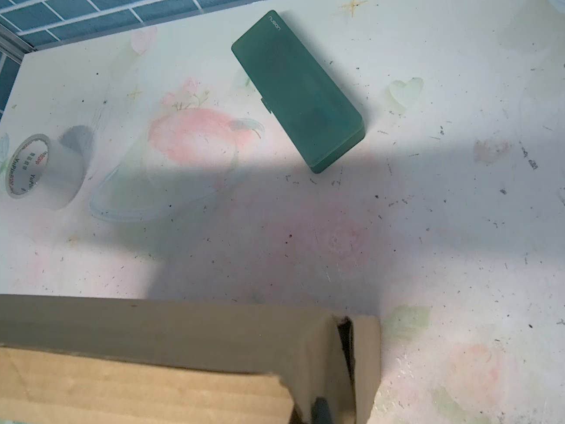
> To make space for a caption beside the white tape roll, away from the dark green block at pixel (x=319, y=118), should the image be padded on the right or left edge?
left
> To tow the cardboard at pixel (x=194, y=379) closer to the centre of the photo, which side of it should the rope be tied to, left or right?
right
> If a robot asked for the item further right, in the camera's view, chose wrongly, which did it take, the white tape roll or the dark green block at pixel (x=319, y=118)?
the white tape roll
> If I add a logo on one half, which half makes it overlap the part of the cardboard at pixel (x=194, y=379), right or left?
left
